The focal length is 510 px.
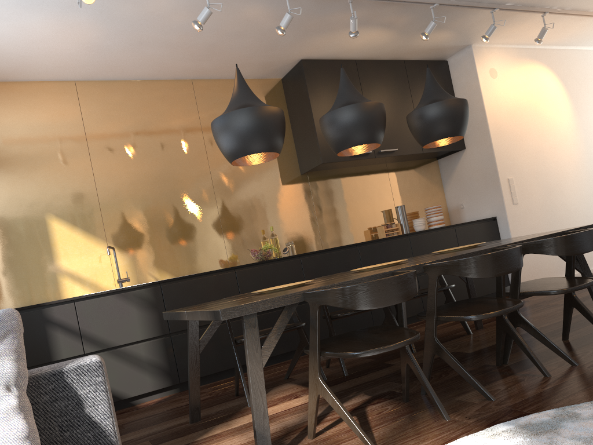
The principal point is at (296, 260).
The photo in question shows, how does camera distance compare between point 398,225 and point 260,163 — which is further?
point 398,225

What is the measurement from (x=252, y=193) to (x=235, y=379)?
234 centimetres

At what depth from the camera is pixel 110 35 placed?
3.90 m

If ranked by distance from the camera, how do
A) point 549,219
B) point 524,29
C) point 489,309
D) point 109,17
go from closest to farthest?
point 489,309 < point 109,17 < point 524,29 < point 549,219

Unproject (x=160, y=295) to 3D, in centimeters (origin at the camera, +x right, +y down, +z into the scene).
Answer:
(-106, 27, 399)

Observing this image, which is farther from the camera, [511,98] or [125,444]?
[511,98]

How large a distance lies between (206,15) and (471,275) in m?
2.51

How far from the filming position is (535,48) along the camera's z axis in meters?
6.10

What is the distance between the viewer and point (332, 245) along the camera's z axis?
5.56m

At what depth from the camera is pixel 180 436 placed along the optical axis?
2.80m

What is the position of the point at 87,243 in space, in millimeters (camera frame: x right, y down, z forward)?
(-1816, -156, 4454)

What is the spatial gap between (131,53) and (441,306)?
326 centimetres

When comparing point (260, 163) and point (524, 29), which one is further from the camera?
point (524, 29)

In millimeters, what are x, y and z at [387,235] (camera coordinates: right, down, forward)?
(1016, -284, 5704)

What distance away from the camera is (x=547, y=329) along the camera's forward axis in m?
3.61

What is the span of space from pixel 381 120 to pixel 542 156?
379cm

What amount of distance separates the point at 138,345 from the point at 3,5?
2448mm

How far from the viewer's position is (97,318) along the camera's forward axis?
3777 millimetres

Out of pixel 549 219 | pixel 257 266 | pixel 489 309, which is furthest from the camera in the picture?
pixel 549 219

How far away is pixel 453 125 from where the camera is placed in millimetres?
3300

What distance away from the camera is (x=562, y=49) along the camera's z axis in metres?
6.33

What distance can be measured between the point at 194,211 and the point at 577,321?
3357 millimetres

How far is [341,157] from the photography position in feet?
16.9
